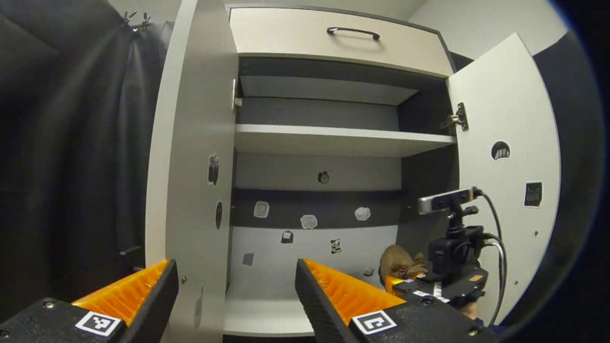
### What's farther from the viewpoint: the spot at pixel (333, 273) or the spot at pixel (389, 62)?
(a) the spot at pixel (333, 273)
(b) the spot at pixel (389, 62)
(b)

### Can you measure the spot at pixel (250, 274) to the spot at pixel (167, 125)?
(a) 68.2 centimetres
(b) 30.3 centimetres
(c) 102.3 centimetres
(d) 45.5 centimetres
(a)

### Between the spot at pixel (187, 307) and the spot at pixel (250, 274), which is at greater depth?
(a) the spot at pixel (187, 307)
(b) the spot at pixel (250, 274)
(b)

